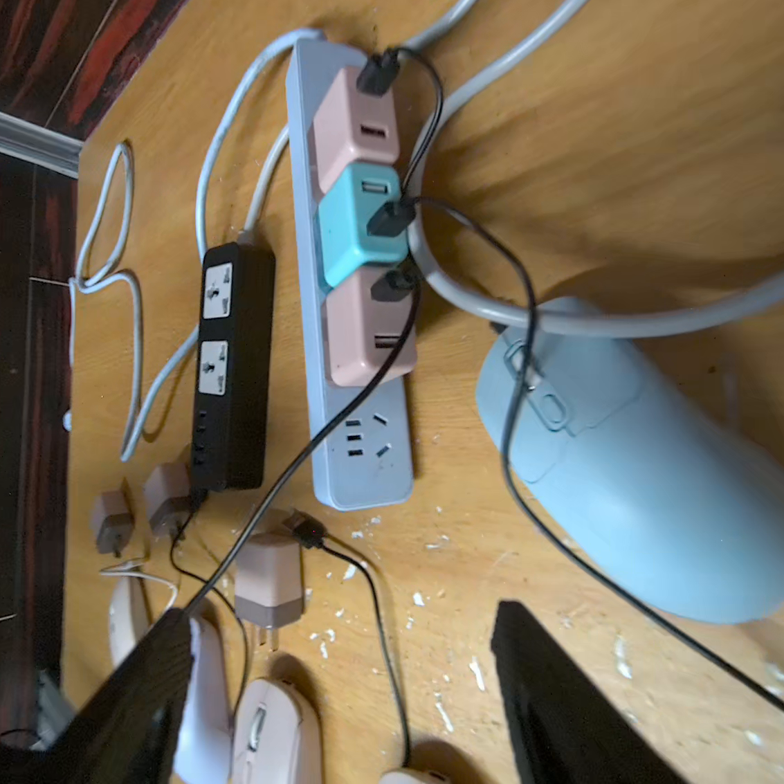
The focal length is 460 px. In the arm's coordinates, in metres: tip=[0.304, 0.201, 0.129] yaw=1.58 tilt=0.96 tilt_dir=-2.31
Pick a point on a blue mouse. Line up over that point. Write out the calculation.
Blue mouse: at (650, 471)
Going straight down, the gripper lands at: (575, 539)
Error right in the picture ≈ 0.033 m
Error up in the picture ≈ 0.028 m
Picture right, in the arm's axes = (cos(yaw), sin(yaw)) = (cos(1.58), sin(1.58)) = (-0.009, 1.000)
Picture up, in the arm's axes = (-sin(yaw), cos(yaw)) = (-1.000, -0.009)
Move = error right × picture right + error up × picture up = 0.033 × (-0.009, 1.000) + 0.028 × (-1.000, -0.009) = (-0.028, 0.033) m
Goal = tip + move = (0.304, 0.201) + (-0.028, 0.033) = (0.276, 0.234) m
Length of the move = √((-0.028)² + 0.033²) = 0.043 m
Lined up before moving (within 0.02 m)? 0.043 ≥ 0.02, so no
